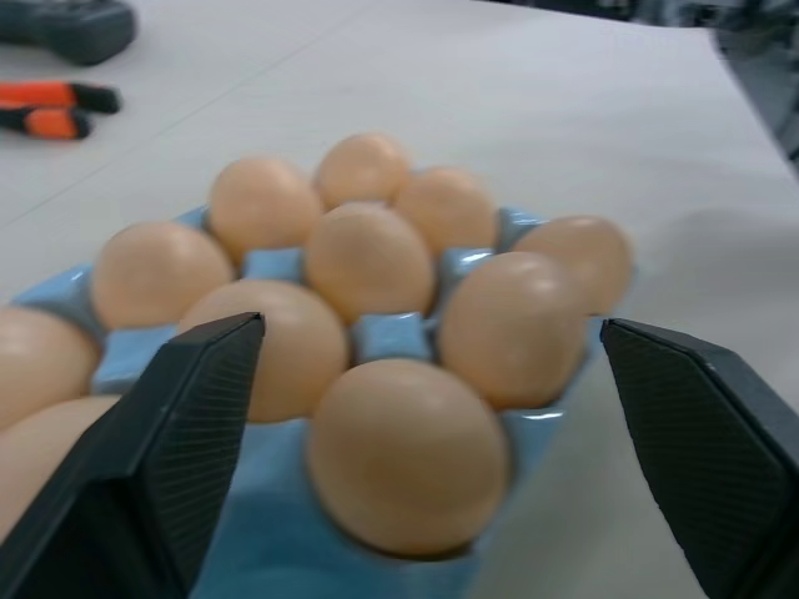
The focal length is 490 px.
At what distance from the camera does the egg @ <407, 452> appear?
I'd estimate 89 millimeters.
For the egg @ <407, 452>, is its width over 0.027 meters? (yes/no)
Yes
